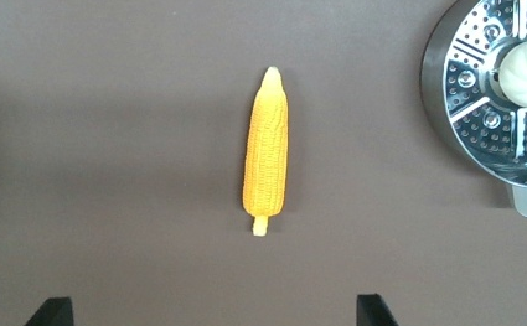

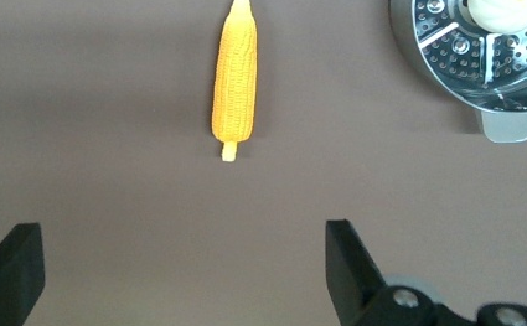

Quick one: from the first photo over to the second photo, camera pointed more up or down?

down

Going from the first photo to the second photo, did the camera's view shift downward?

yes

